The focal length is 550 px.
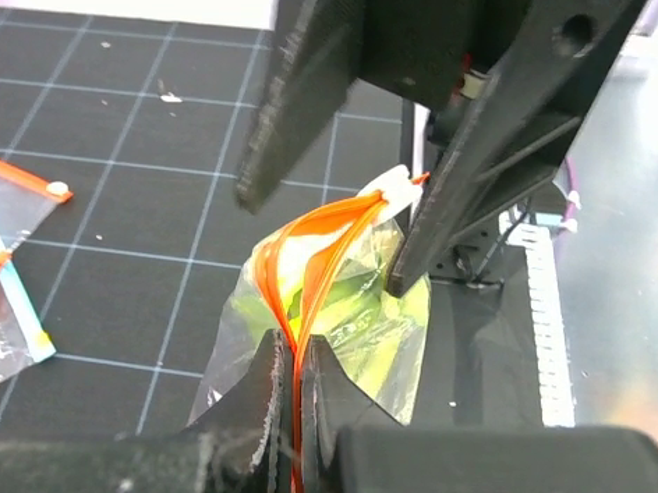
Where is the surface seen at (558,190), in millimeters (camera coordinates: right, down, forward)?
(223, -54, 542)

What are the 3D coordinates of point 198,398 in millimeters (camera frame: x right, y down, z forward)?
(-97, 113, 398)

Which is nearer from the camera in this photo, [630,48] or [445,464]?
[445,464]

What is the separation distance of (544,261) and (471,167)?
38.3 cm

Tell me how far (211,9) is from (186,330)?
17.92 inches

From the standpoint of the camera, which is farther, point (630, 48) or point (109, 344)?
point (630, 48)

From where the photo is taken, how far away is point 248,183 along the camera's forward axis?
174 mm

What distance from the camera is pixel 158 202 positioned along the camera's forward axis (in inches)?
20.34

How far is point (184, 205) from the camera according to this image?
0.52m

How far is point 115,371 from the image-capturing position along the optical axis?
416 mm

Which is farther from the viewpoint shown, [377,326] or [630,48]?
[630,48]

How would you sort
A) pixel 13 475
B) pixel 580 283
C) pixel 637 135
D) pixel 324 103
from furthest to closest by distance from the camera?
pixel 637 135 → pixel 580 283 → pixel 324 103 → pixel 13 475

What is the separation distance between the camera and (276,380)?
101 millimetres

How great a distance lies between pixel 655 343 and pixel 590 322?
5.3 centimetres

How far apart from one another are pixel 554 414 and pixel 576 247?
16.6cm

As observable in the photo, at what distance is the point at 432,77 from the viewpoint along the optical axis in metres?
0.20

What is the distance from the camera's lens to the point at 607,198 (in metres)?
0.54

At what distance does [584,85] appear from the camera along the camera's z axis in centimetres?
16.1

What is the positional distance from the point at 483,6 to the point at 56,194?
454 mm

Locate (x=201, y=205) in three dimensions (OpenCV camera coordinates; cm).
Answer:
(-12.1, -3.9, 51.7)

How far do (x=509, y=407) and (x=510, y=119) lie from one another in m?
0.33

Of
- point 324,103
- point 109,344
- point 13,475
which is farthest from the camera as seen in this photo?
point 109,344

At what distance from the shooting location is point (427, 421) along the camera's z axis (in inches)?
15.83
